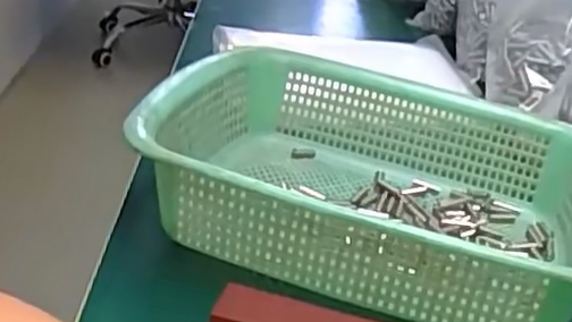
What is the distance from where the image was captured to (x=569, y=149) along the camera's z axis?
53.0 centimetres

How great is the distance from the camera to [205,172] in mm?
403

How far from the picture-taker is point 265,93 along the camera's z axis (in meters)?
0.594

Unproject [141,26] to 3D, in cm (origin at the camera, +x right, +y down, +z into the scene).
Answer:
(-52.5, -49.1, 276.4)

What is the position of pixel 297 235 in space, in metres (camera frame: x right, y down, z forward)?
(0.007, 0.040, 0.410)

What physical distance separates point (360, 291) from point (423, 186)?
17.2cm

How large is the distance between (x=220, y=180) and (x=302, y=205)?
0.157 feet

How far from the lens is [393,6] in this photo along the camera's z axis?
102.6cm

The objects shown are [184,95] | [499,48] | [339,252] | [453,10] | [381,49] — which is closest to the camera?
[339,252]

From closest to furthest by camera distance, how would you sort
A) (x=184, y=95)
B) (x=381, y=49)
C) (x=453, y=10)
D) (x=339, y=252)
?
(x=339, y=252)
(x=184, y=95)
(x=381, y=49)
(x=453, y=10)

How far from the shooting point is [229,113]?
0.556 m

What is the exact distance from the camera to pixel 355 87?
0.587m

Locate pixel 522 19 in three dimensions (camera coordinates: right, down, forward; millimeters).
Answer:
(228, -137, 698)

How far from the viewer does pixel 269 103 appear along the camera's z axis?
1.955 feet

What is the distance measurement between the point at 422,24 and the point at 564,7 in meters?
0.275

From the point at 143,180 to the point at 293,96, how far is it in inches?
6.41

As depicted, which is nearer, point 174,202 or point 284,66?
point 174,202

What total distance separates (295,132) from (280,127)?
12 millimetres

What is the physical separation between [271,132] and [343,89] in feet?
0.218

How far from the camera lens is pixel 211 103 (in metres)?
0.530

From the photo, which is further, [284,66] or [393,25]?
[393,25]

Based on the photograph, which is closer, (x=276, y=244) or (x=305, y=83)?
(x=276, y=244)

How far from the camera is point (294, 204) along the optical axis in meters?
0.387
